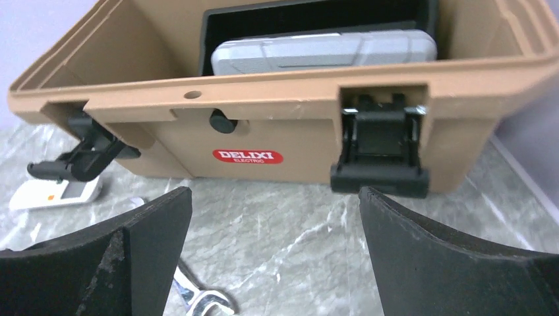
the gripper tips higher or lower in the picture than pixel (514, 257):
higher
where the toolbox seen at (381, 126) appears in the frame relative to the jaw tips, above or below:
above
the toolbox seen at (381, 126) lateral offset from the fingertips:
6.6 centimetres right
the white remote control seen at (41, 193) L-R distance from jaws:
35.0 centimetres left
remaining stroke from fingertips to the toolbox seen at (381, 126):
4.8 centimetres
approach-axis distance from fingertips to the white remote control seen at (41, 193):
14.1 centimetres
